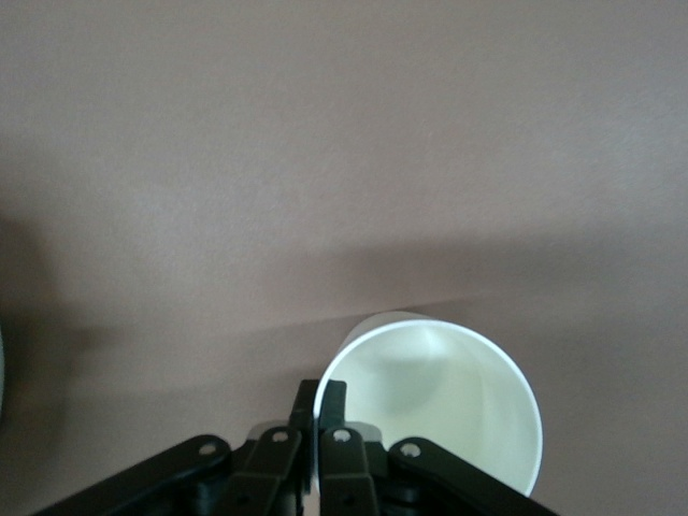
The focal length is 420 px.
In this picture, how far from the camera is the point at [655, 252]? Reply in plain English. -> Somewhere near 209 mm.
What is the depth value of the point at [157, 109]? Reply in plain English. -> The point at [157, 109] sits about 210 mm away.
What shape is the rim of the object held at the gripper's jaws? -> The rim is round.
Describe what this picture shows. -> A black gripper is holding the edge of an open white cup above a plain, greyish-beige surface with soft shadows.
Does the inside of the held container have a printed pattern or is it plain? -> The inside is plain, with no printed pattern.
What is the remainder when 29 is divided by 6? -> 5
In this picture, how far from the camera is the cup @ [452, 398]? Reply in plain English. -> Close to 197 mm.
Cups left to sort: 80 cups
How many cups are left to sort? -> 80 cups
